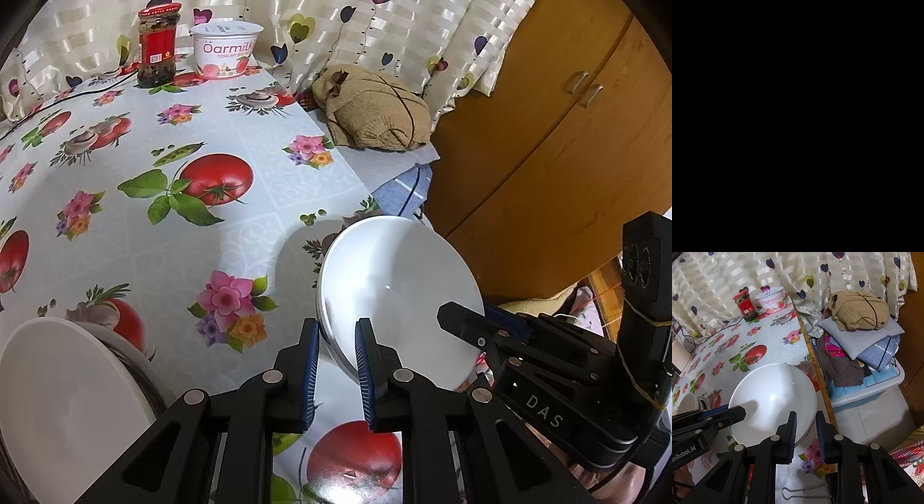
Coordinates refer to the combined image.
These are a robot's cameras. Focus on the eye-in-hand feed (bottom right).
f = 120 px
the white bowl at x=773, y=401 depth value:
170 mm
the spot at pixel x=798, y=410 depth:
150 mm
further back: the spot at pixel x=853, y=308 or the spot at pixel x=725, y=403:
the spot at pixel x=853, y=308
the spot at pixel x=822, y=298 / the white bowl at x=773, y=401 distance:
567 mm
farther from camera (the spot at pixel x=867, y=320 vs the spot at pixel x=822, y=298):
the spot at pixel x=822, y=298
